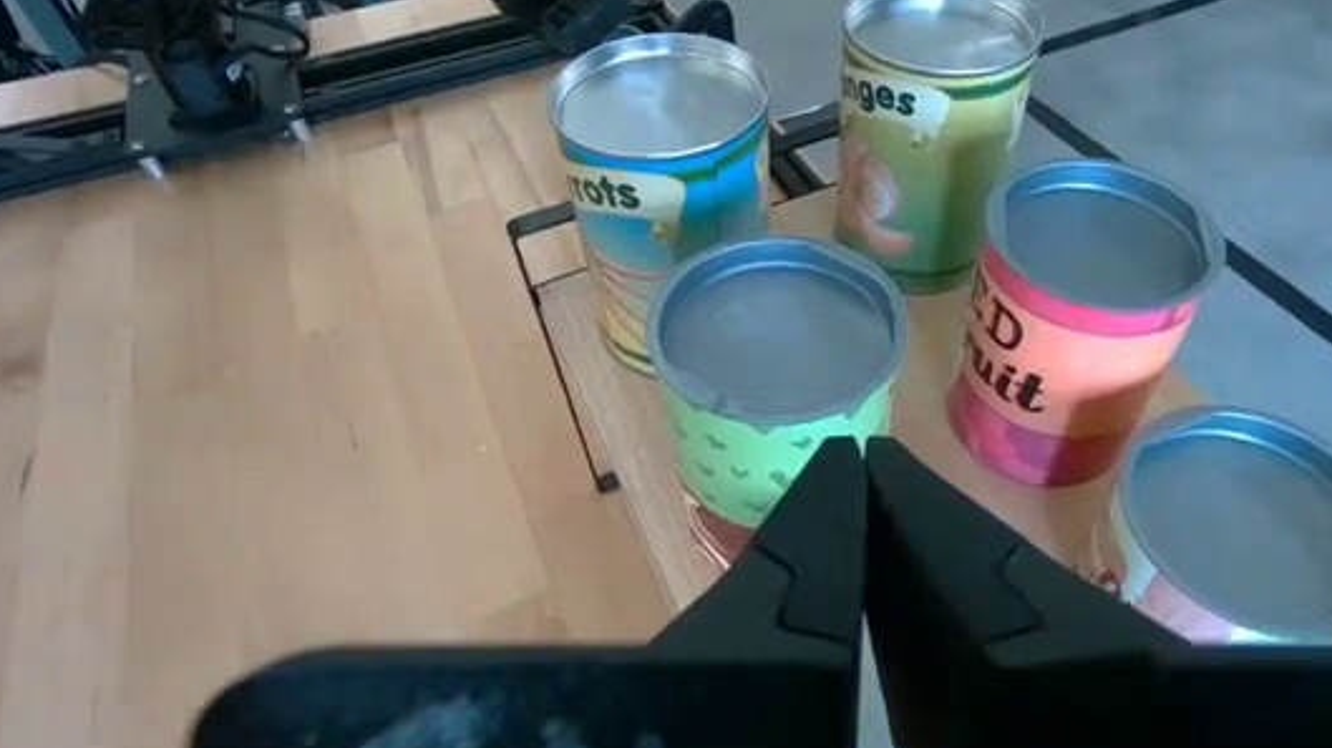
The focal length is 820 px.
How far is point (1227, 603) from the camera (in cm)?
18.9
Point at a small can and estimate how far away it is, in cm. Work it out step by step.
Pixel: (1104, 250)
Edge pixels: (984, 462), (1140, 171)
Size in the image = sqrt((1140 - 984)^2 + (462 - 171)^2) = 330 px
Actual size ≈ 10.2 cm
Depth = focal length * actual size / size in the image = 820 * 10.2 / 330 = 25.3 cm
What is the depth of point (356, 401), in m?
0.482
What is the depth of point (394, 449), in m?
0.460
